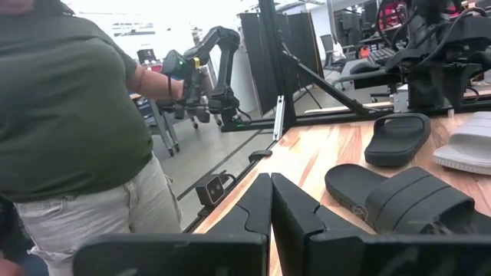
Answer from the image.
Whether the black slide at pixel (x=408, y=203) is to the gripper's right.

yes

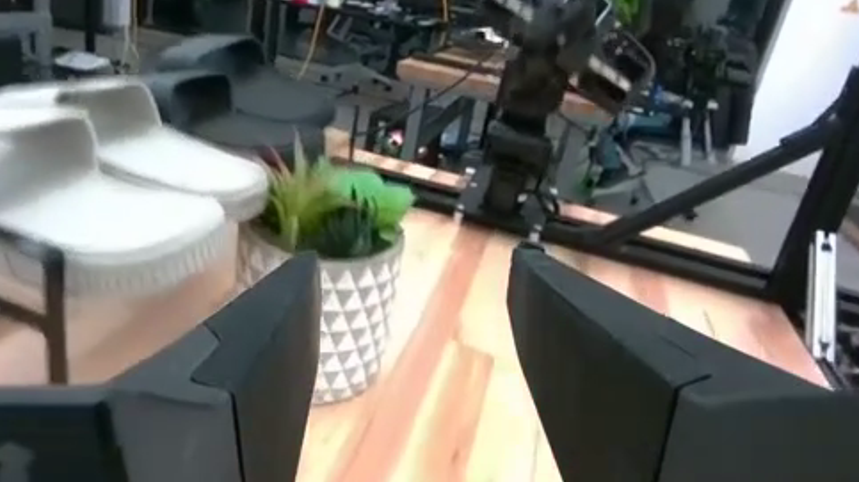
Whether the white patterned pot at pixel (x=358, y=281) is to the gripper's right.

no

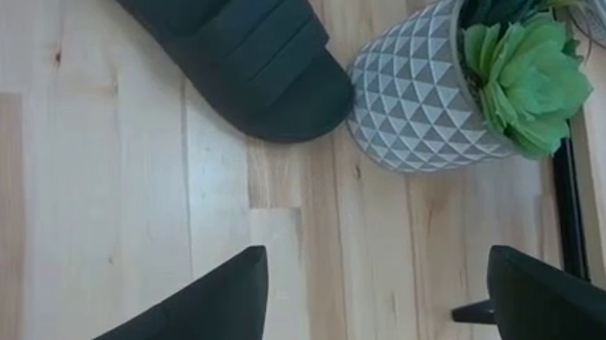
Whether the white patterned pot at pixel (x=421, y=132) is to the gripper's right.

yes

